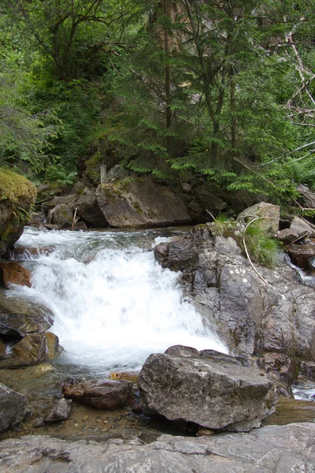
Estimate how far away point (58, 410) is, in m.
4.04
